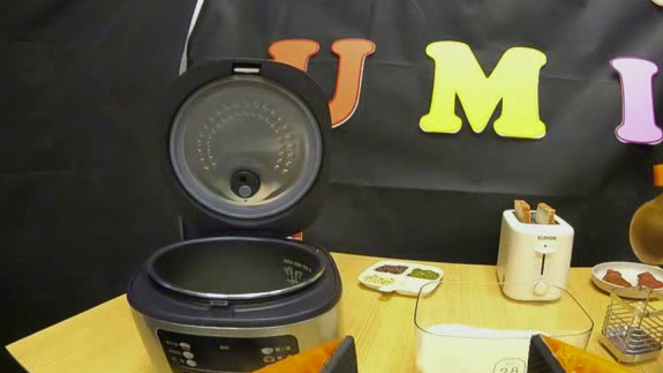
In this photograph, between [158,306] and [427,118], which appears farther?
[427,118]

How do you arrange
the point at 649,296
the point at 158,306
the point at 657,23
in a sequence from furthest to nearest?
the point at 657,23
the point at 649,296
the point at 158,306

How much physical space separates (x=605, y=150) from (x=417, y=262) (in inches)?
23.66

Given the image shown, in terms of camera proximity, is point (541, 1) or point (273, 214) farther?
point (541, 1)

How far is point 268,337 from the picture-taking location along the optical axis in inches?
10.87

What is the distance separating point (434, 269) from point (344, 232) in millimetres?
309

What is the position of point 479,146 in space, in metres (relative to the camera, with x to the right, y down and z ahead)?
(0.373, -0.119, 0.879)

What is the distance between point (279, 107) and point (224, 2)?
865 millimetres

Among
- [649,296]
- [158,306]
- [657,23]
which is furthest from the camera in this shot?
[657,23]

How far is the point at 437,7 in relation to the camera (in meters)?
0.89

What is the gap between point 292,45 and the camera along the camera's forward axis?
1.01 meters

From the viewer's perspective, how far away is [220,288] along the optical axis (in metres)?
0.44

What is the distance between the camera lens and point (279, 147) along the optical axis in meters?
0.46

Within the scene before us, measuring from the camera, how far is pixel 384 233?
961 mm

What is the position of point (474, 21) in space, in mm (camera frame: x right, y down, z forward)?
(356, -519, 859)

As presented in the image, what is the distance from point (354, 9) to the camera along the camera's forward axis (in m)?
0.96

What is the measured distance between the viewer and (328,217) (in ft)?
3.29

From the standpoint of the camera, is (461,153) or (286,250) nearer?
(286,250)

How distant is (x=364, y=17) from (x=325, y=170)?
711mm

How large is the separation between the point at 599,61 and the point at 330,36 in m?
0.76

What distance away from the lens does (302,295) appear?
330mm

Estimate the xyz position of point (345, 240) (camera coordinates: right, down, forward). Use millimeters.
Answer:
(34, 165, 992)

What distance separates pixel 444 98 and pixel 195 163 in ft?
2.24
